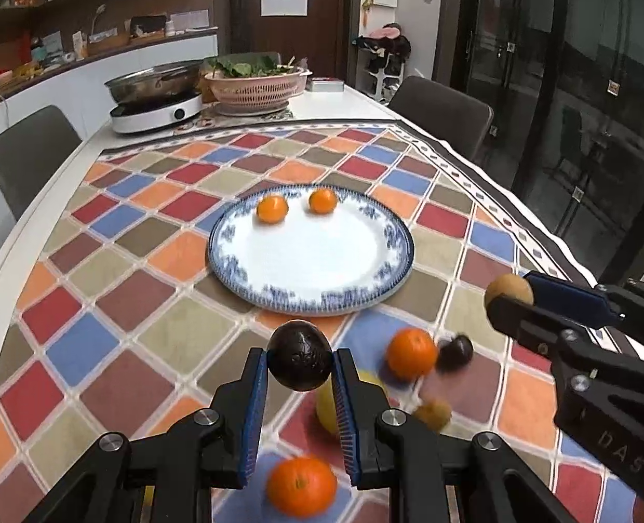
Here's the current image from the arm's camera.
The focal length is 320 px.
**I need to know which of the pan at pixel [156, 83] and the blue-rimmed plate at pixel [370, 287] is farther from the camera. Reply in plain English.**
Out of the pan at pixel [156, 83] and the blue-rimmed plate at pixel [370, 287], the one further from the camera is the pan.

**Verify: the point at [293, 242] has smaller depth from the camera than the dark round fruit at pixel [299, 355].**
no

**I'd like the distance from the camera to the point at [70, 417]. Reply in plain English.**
From the viewpoint of this photo, the point at [70, 417] is 0.173 metres away.

